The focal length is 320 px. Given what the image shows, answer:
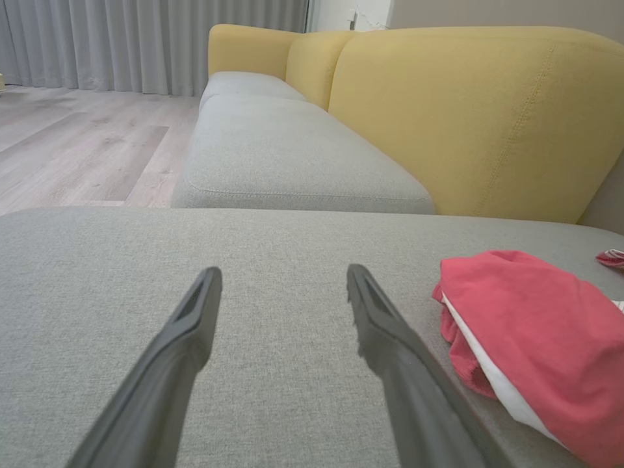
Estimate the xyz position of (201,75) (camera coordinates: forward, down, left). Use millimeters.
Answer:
(3340, -1703, 1184)

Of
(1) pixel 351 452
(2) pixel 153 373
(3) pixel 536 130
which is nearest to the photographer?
(2) pixel 153 373

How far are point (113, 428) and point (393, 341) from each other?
6.1cm

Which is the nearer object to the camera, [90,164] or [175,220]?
[175,220]

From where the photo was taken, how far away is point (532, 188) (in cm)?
68.0

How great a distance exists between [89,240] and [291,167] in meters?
0.430

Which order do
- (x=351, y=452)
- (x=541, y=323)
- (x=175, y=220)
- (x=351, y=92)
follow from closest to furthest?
1. (x=351, y=452)
2. (x=541, y=323)
3. (x=175, y=220)
4. (x=351, y=92)

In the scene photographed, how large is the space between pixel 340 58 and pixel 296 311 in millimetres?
1491

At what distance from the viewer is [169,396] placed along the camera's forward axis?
63mm

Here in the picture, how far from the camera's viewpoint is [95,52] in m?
2.994

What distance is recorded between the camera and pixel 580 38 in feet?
1.925

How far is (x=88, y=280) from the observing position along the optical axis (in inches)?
10.59

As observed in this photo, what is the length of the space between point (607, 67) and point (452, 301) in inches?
25.50

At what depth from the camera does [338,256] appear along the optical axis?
35.6 centimetres

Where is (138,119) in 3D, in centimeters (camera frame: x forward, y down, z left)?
(228.9, -86.2, 129.9)

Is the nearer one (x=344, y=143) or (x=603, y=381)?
(x=603, y=381)

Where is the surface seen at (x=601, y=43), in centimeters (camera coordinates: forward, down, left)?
(59.3, -34.1, -51.6)

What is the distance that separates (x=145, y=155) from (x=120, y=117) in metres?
0.909

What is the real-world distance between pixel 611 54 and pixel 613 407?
68.4cm

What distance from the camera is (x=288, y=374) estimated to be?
22.0 centimetres

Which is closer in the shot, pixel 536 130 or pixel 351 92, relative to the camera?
pixel 536 130

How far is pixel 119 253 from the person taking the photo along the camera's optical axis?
12.21 inches

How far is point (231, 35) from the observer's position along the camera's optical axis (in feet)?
8.201
